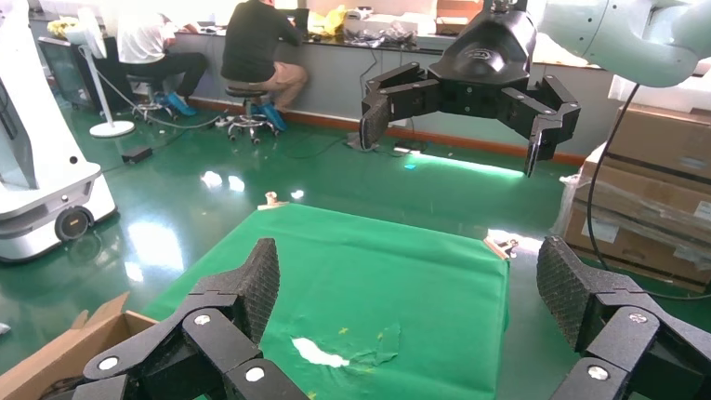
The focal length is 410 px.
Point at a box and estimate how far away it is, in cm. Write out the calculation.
Pixel: (699, 151)
Endpoints: (690, 188), (708, 114)
Size in pixels = sqrt((708 - 690)**2 + (188 - 114)**2) = 76 px
Actual size ~ 29.2 cm
Depth = focal length * actual size / size in pixels = 410 * 29.2 / 76 = 157.5 cm
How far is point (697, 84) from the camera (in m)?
1.670
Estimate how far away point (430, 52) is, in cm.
270.4
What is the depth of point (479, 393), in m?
0.573
